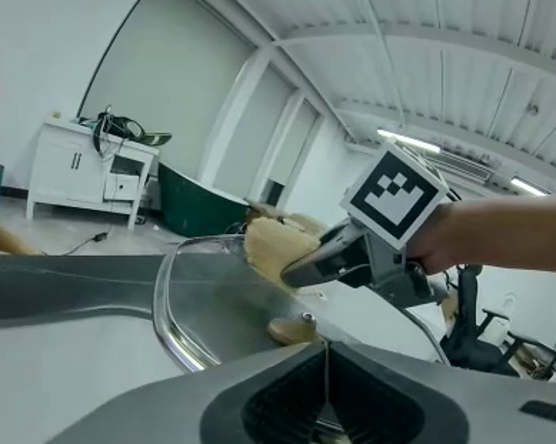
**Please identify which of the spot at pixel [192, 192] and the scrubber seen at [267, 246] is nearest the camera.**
scrubber seen at [267, 246]

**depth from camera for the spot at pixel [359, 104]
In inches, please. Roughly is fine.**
139

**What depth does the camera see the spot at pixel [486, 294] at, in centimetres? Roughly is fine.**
286

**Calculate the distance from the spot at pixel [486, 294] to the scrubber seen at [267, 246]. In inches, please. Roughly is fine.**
199

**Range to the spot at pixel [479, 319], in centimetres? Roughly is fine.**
285

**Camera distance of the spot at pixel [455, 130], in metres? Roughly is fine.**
2.47

